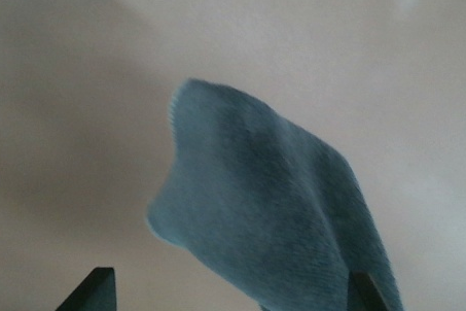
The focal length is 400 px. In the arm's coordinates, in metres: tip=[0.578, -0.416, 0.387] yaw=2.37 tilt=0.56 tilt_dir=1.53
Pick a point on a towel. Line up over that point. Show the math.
Towel: at (263, 200)
Going straight down, the gripper lands at: (206, 238)
Error right in the picture ~ 0.026 m
Error up in the picture ~ 0.022 m
Picture right, in the arm's axes = (cos(yaw), sin(yaw)) = (cos(2.37), sin(2.37)) = (-0.717, 0.697)
Picture up, in the arm's axes = (-sin(yaw), cos(yaw)) = (-0.697, -0.717)
Move = error right * picture right + error up * picture up = 0.026 * (-0.717, 0.697) + 0.022 * (-0.697, -0.717) = (-0.034, 0.002) m
New position = tip + move = (0.578, -0.416) + (-0.034, 0.002) = (0.544, -0.414) m
Length of the move = sqrt((-0.034)**2 + 0.002**2) = 0.034 m
Already lined up (within 0.02 m)? 0.034 >= 0.02, so no
